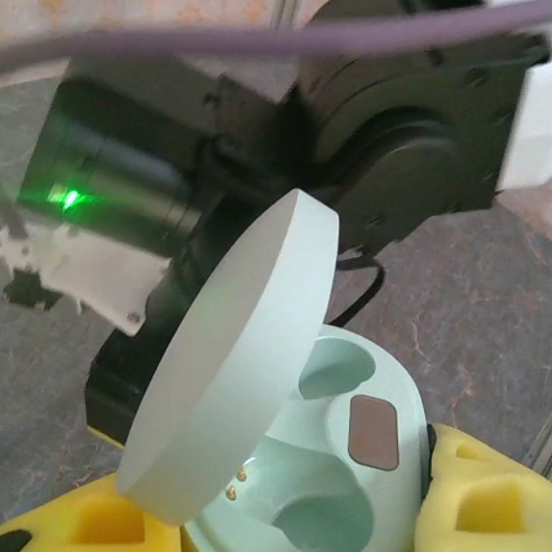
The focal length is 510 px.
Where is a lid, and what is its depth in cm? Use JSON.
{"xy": [238, 352], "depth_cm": 5.6}
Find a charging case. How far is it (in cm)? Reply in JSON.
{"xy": [278, 442], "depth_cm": 8.0}
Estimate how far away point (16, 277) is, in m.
0.241
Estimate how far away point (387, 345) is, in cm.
51.6
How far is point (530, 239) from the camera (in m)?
0.709
